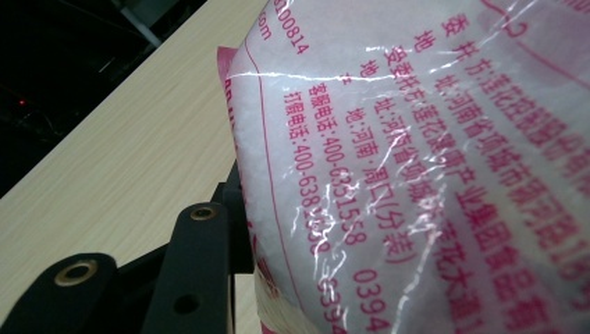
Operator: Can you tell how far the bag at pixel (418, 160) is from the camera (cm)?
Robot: approx. 6.6 centimetres
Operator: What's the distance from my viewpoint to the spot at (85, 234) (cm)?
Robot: approx. 29.5 centimetres
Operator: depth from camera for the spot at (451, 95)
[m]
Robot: approx. 0.068 metres
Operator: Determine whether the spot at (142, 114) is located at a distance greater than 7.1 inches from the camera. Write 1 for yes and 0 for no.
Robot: 1
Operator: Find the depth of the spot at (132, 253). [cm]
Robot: approx. 25.5 centimetres
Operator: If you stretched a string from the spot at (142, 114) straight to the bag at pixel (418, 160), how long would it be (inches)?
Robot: approx. 14.2 inches
